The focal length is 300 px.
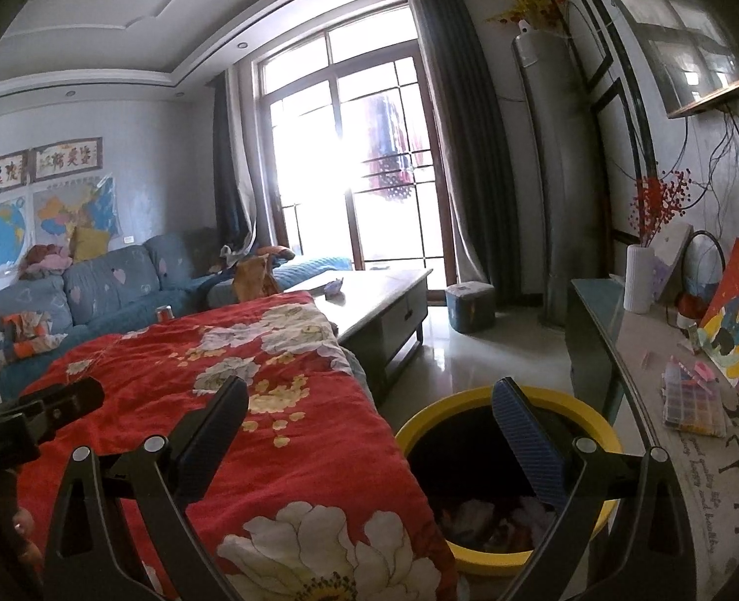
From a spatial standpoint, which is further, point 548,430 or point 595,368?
point 595,368

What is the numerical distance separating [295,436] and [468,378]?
117.9 cm

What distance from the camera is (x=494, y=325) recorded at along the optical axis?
69.36 inches

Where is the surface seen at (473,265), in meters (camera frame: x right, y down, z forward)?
(0.676, -0.223, 1.873)

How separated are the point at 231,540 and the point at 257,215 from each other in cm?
289.2

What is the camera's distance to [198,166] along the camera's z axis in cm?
287.2

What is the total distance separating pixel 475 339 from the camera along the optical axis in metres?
1.635

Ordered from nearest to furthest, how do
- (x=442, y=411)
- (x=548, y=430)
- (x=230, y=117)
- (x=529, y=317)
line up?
(x=548, y=430) < (x=442, y=411) < (x=529, y=317) < (x=230, y=117)

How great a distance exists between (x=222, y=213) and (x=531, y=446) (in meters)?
2.980

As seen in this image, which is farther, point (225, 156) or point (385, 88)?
point (225, 156)

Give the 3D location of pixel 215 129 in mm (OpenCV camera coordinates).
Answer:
(-1569, -1723, 2414)

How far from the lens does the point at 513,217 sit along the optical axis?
1.734 meters

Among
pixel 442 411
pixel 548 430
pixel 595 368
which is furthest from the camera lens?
pixel 595 368

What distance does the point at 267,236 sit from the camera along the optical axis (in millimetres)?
2752

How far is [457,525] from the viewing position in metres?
0.363

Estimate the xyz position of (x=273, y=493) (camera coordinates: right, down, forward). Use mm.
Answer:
(-73, 148, 189)

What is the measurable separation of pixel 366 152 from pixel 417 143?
1.479ft

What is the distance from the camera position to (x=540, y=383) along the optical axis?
3.677 feet

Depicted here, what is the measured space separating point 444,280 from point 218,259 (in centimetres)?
211.3

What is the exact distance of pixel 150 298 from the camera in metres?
1.958

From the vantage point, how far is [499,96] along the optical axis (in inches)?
59.44

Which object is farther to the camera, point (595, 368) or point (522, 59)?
point (522, 59)

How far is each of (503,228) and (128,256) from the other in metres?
3.080
